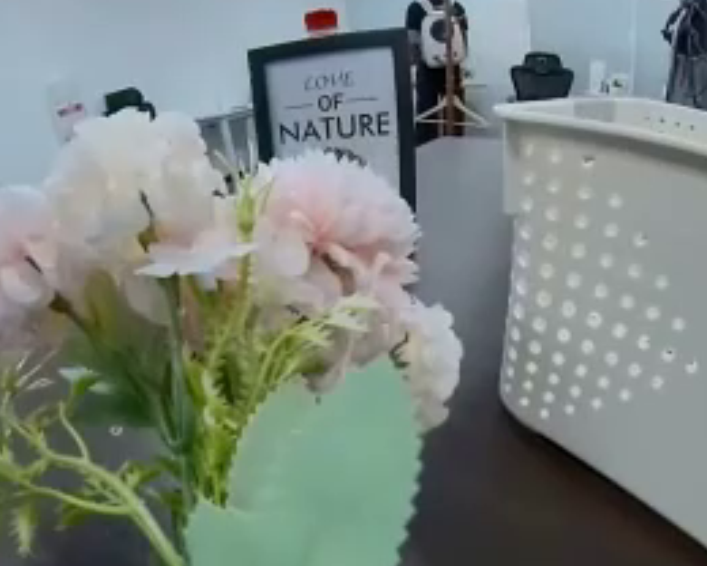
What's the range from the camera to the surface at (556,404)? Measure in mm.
180 mm.
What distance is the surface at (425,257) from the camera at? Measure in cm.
40.1 cm.
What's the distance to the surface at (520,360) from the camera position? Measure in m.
0.190 m.
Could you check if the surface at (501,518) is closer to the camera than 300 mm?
Yep.
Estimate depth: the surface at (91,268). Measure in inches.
3.5 in.
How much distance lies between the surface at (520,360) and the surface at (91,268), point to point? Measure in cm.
17.9 cm.
